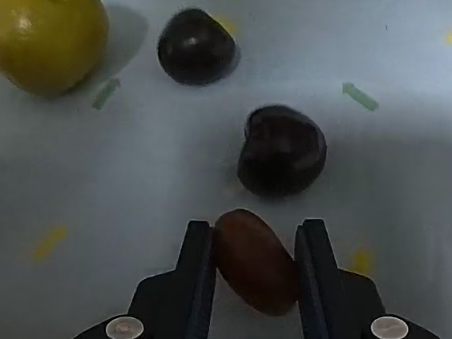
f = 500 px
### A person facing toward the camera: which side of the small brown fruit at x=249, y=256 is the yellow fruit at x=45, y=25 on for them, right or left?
right

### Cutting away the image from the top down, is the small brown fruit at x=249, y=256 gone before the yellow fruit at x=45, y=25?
no

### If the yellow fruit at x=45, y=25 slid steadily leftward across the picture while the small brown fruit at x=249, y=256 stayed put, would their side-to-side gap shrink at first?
no

